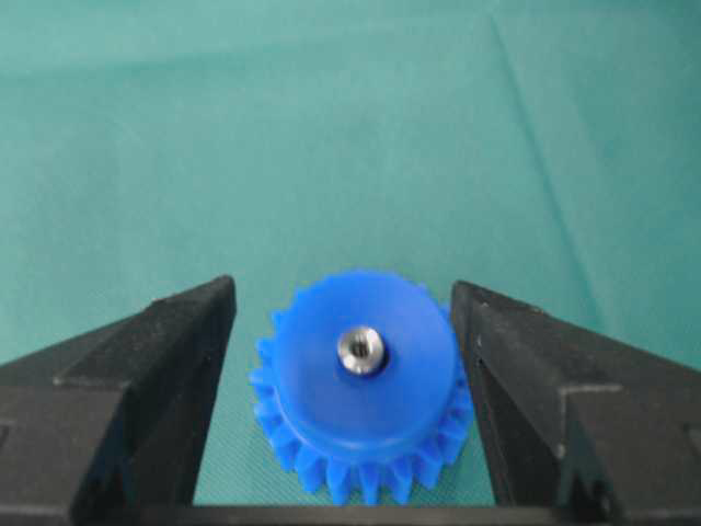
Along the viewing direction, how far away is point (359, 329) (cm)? 18.8
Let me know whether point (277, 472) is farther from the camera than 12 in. Nope
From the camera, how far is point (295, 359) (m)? 0.188
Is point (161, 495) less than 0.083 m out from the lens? Nope
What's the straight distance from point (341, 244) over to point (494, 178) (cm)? 6.3
